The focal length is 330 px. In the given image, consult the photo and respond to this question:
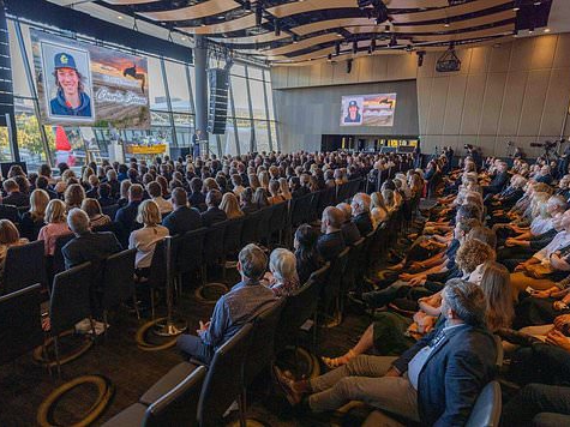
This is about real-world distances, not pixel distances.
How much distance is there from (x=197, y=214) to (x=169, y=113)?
35.9 feet

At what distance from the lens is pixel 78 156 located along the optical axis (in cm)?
1044

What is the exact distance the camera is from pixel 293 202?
6011 mm

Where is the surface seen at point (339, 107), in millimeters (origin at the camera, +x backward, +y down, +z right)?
(-19354, -6148, 3082)

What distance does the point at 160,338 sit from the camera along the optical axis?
3027 mm

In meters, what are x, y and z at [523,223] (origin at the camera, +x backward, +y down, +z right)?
(-5.39, 0.16, 3.73)

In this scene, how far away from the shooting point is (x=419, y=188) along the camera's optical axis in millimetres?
7269

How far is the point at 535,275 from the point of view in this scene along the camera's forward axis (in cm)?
349

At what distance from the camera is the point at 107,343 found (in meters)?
2.90

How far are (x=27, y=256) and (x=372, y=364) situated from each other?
3027 mm

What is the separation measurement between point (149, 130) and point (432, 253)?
11.3 m

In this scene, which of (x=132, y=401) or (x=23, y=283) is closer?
(x=132, y=401)

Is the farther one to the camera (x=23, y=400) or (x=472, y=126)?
(x=472, y=126)

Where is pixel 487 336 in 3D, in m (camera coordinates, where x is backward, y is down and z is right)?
(-1.63, 0.59, 0.96)

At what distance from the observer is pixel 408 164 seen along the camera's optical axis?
13916mm

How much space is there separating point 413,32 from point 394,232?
1056 cm

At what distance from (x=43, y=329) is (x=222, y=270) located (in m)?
2.42

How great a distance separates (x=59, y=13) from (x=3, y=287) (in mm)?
8666

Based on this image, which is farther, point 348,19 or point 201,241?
point 348,19

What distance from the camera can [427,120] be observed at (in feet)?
54.8

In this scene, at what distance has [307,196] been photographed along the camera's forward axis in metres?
6.29

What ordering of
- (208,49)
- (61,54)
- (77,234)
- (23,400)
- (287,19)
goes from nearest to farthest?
(23,400)
(77,234)
(61,54)
(287,19)
(208,49)

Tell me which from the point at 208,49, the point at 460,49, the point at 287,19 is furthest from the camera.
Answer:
the point at 460,49
